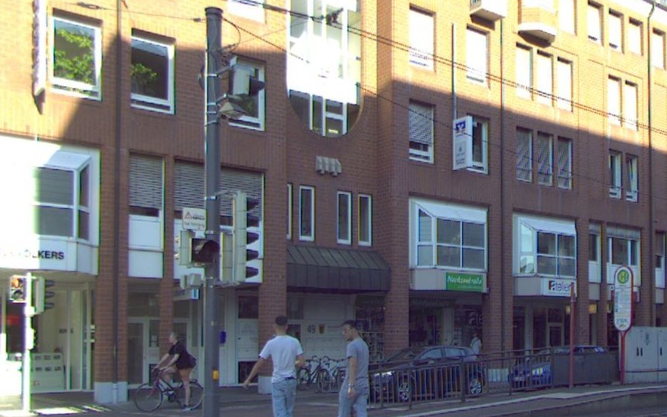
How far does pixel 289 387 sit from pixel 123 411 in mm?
8534

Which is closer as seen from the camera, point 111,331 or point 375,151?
point 111,331

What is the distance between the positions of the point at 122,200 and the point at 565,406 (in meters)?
13.1

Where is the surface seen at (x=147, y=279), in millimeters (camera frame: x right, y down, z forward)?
(-5908, 2231, 25343)

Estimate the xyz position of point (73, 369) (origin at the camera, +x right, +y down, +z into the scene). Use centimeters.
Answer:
(-792, 479, 2415)

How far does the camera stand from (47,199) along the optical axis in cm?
2011

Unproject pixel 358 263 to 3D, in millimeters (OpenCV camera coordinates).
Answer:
(880, 1786, 25841)

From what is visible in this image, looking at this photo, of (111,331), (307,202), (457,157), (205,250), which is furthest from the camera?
(457,157)

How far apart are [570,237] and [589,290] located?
9.90 ft

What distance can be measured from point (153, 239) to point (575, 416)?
43.5 ft

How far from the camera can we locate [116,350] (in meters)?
21.0

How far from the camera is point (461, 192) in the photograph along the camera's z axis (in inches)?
1126

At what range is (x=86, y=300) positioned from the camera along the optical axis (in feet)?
78.7

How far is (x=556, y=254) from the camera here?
31697 millimetres

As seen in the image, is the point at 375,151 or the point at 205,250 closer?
the point at 205,250

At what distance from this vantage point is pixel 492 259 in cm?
2922

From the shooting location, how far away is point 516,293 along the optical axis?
3234 centimetres

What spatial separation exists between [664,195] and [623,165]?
2760 mm

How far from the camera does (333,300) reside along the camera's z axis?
28830 millimetres

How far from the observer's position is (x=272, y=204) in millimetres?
24186

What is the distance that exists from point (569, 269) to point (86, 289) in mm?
18562

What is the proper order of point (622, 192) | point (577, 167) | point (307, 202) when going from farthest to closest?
point (622, 192)
point (577, 167)
point (307, 202)

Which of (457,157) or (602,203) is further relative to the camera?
(602,203)
